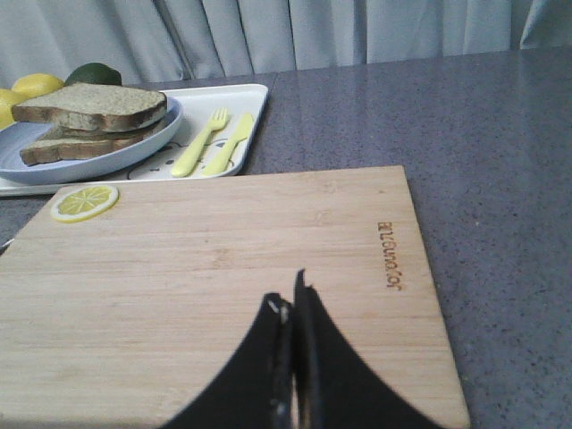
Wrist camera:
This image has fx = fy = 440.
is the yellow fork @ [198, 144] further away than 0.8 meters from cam no
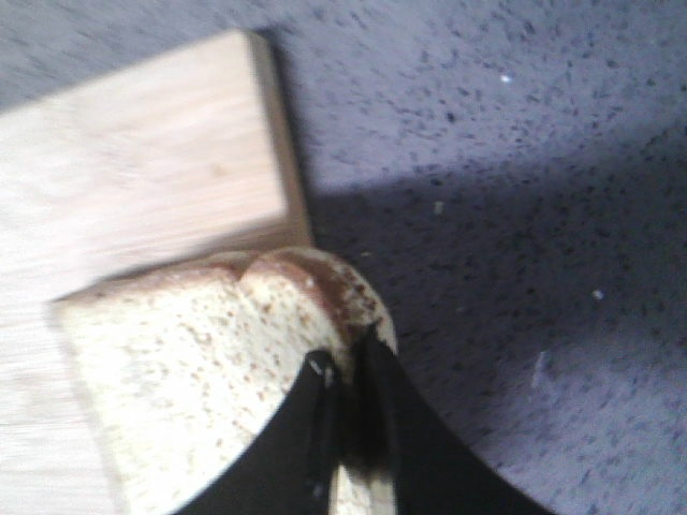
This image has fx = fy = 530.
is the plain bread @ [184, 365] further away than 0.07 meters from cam yes
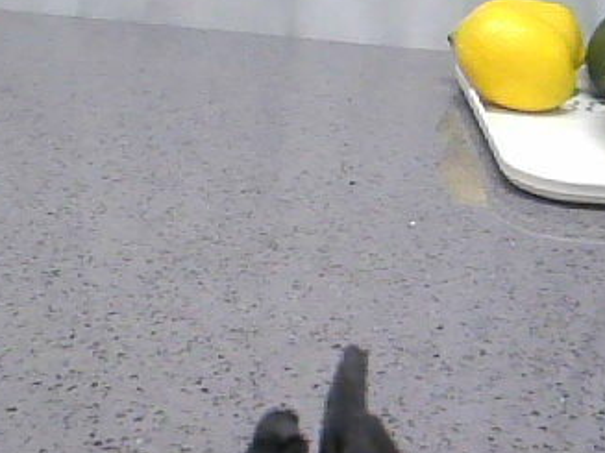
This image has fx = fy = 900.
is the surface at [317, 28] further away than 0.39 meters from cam yes
